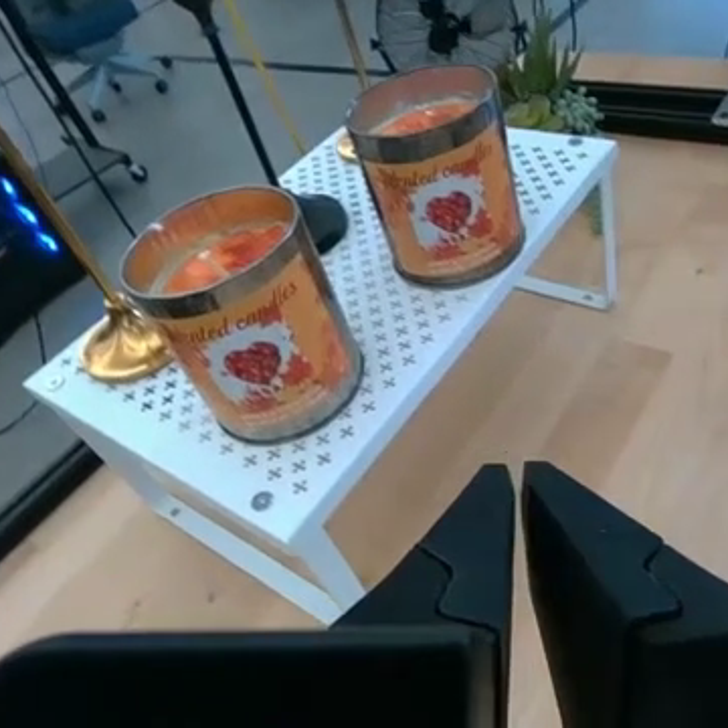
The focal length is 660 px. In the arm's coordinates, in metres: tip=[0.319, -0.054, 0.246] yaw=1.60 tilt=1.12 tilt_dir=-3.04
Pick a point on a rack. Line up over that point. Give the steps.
Rack: pixel (405, 385)
Spot straight below the gripper: below the image
Error right in the image ≈ -0.049 m
Error up in the image ≈ 0.143 m
Image right, in the arm's axes = (cos(yaw), sin(yaw)) = (cos(1.60), sin(1.60)) = (-0.029, 1.000)
Image up, in the arm's axes = (-sin(yaw), cos(yaw)) = (-1.000, -0.029)
Move = error right · image right + error up · image up = -0.049 · (-0.029, 1.000) + 0.143 · (-1.000, -0.029) = (-0.142, -0.053) m
New position = tip + move = (0.319, -0.054) + (-0.142, -0.053) = (0.177, -0.107) m
Distance to move = √((-0.142)² + (-0.053)²) = 0.152 m
Lined up to begin with (within 0.02 m)? 0.152 ≥ 0.02, so no
